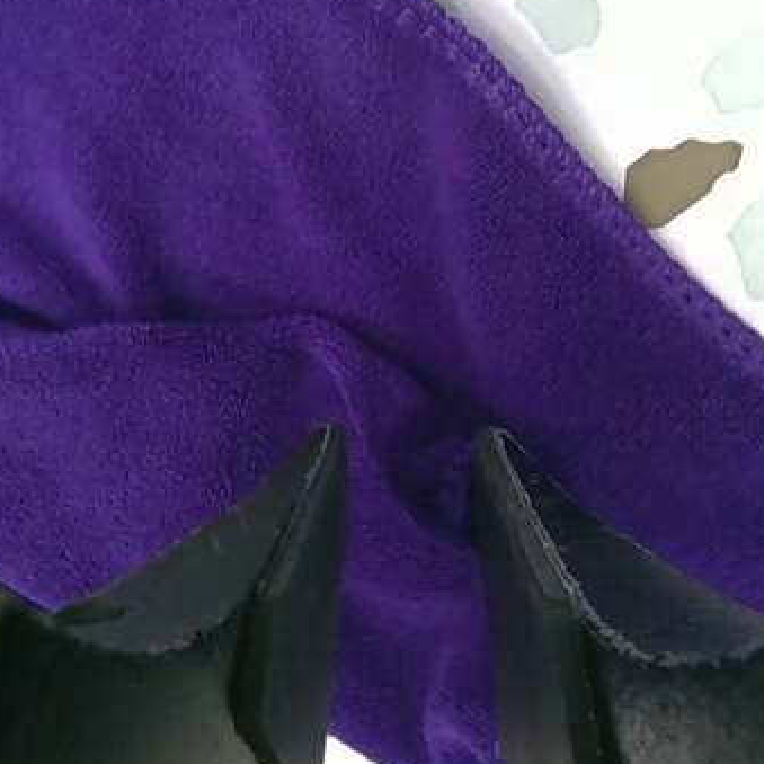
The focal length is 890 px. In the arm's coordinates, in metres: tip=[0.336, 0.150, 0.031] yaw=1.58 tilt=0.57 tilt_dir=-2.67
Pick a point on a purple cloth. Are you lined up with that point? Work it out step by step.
Purple cloth: pixel (91, 181)
Where the gripper would land: (437, 401)
Offset right in the picture ≈ -0.067 m
Offset up in the picture ≈ 0.038 m
Picture right, in the arm's axes = (cos(yaw), sin(yaw)) = (cos(1.58), sin(1.58)) = (-0.009, 1.000)
Picture up, in the arm's axes = (-sin(yaw), cos(yaw)) = (-1.000, -0.009)
Move = offset right × picture right + offset up × picture up = -0.067 × (-0.009, 1.000) + 0.038 × (-1.000, -0.009) = (-0.037, -0.067) m
Goal = tip + move = (0.336, 0.150) + (-0.037, -0.067) = (0.299, 0.083) m
Distance to move = √((-0.037)² + (-0.067)²) = 0.077 m
Lined up (within 0.02 m)? 0.077 ≥ 0.02, so no
